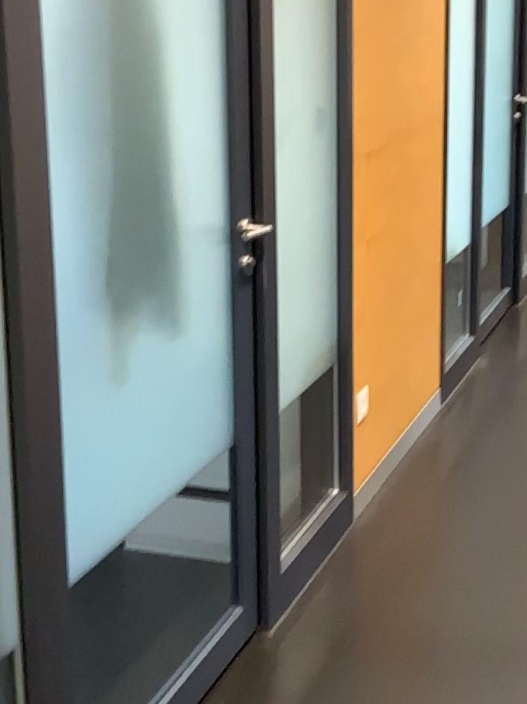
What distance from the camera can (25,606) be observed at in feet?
6.96

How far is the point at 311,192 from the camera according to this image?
3.29m

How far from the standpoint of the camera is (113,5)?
2.34 meters

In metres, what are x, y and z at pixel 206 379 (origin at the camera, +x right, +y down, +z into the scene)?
(-0.13, 0.06, 2.82)

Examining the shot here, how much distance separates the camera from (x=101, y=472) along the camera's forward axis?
238 centimetres

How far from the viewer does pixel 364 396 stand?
3857 mm

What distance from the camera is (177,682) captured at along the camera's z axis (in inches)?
113

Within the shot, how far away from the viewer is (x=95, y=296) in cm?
231

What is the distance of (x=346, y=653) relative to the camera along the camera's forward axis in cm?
306

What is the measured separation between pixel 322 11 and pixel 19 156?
155cm

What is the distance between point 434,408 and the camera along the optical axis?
4429mm

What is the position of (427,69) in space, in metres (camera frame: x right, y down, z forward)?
(0.53, -0.91, 3.93)

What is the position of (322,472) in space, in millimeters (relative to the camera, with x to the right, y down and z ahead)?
(176, 348, 3666)
